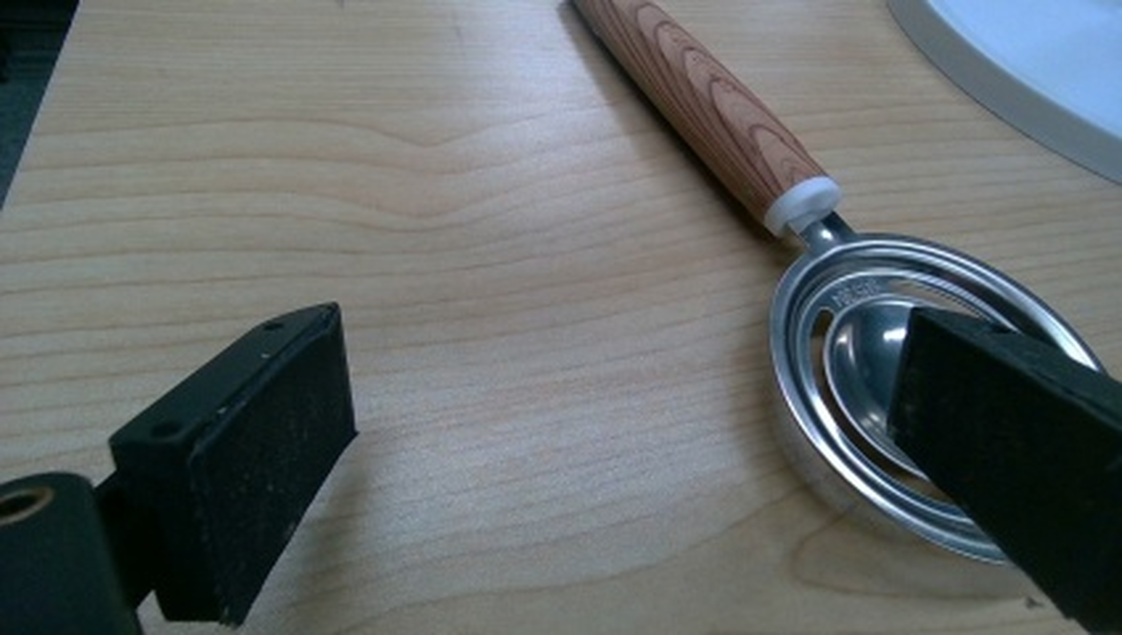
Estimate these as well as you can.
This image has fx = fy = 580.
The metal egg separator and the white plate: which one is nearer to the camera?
the metal egg separator
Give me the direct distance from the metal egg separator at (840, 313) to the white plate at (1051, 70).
15.6 cm
